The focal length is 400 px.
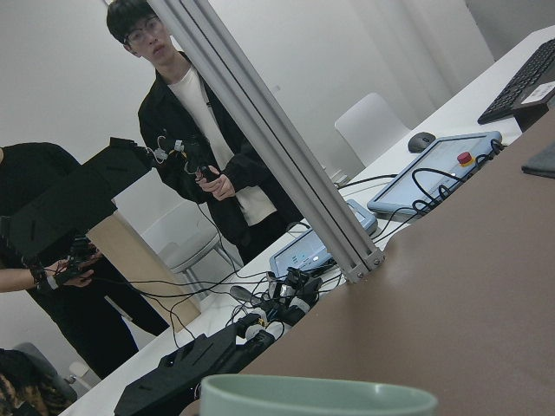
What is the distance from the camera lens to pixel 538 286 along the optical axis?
42.2 centimetres

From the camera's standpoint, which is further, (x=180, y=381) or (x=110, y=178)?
(x=110, y=178)

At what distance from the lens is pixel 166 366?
0.751 metres

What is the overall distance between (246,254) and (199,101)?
1.953 ft

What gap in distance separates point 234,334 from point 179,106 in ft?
3.383

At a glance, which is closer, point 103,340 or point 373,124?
point 103,340

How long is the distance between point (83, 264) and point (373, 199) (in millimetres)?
1024

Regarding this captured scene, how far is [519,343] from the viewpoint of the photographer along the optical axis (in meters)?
0.381

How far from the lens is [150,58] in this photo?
4.512ft

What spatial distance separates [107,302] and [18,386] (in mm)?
758

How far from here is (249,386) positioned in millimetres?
234

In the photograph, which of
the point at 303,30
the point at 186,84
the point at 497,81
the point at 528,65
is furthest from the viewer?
the point at 303,30

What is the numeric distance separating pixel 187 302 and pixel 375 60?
83.59 inches

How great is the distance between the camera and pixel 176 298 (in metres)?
1.176

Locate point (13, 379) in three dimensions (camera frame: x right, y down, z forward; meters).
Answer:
(-1.262, 0.806, 1.910)

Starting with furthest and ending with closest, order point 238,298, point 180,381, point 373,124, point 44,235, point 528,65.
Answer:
point 373,124
point 528,65
point 44,235
point 238,298
point 180,381

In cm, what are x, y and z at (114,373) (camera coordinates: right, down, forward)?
(-50.7, 50.4, 124.6)

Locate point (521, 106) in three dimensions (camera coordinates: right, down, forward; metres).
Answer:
(0.537, -0.230, 0.887)

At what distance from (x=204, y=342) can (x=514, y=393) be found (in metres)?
0.529

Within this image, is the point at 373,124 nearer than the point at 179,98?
No

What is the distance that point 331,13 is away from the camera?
2.528m

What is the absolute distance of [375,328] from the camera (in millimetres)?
522

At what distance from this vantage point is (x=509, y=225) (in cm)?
52.9
